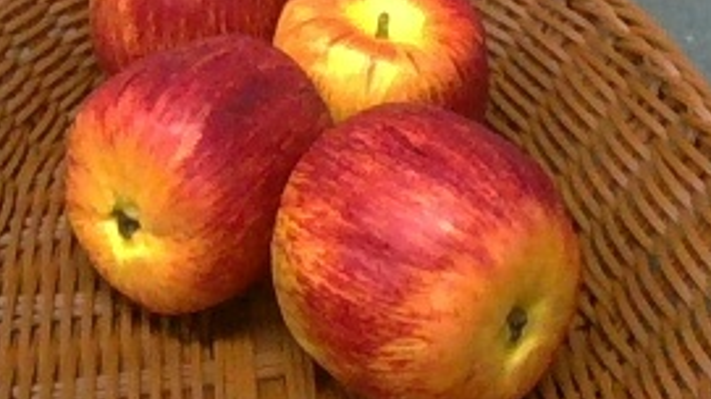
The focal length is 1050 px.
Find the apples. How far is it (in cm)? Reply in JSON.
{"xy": [423, 261], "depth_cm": 22.3}
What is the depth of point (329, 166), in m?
0.24
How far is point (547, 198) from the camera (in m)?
0.23
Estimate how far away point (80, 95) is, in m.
0.38
